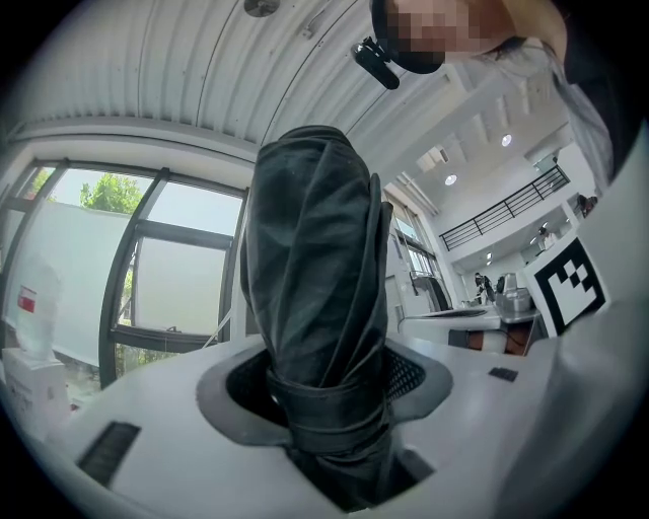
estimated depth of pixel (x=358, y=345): 0.072 metres
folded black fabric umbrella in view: yep
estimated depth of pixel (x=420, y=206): 4.255 metres
